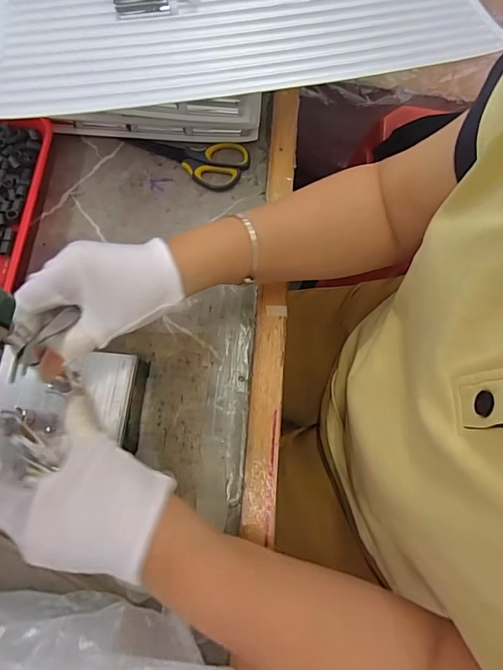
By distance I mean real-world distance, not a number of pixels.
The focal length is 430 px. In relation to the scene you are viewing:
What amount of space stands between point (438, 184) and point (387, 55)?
0.601ft

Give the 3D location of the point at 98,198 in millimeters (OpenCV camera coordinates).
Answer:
(-172, -159, 466)

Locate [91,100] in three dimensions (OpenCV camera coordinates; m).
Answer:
(-0.146, -0.217, 0.361)

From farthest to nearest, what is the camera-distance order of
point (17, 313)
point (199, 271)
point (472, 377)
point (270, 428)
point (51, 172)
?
point (51, 172) > point (270, 428) > point (199, 271) > point (17, 313) > point (472, 377)

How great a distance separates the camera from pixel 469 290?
0.24 metres

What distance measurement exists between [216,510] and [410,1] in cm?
53.5

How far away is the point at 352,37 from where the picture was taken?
15.32 inches

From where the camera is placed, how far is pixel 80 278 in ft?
0.93

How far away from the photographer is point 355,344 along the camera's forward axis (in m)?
0.47

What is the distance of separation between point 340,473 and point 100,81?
45.0 cm

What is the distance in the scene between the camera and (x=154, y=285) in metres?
0.30

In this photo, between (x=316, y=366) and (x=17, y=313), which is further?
(x=316, y=366)

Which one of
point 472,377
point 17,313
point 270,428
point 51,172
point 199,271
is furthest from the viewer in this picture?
point 51,172

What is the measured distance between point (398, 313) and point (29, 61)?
16.47 inches

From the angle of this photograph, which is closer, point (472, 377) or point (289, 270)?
point (472, 377)

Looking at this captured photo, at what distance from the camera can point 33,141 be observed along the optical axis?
0.45 meters

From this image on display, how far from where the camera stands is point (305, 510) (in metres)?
0.49

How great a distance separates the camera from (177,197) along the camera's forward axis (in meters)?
0.47

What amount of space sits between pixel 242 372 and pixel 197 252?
14.1 centimetres

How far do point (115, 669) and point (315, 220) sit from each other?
30.4cm

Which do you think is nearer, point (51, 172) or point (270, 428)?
point (270, 428)

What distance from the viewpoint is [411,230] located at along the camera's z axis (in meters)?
0.34

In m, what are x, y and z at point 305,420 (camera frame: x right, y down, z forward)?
(0.066, 0.092, 0.557)
